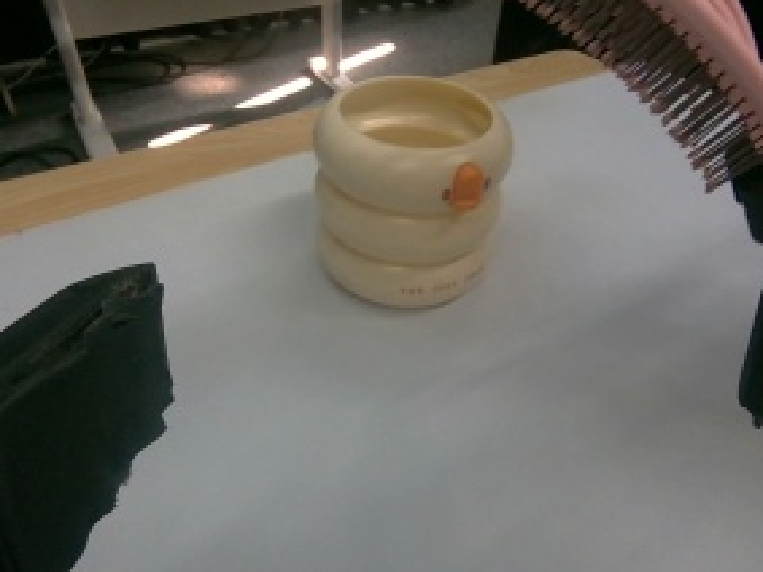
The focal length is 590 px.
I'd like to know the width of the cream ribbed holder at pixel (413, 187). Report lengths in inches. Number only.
3.7
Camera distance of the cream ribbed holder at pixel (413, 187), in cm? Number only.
26.9
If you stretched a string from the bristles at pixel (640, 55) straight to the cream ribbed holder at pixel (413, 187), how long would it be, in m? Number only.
0.125
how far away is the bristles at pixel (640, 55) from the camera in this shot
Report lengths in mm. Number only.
161
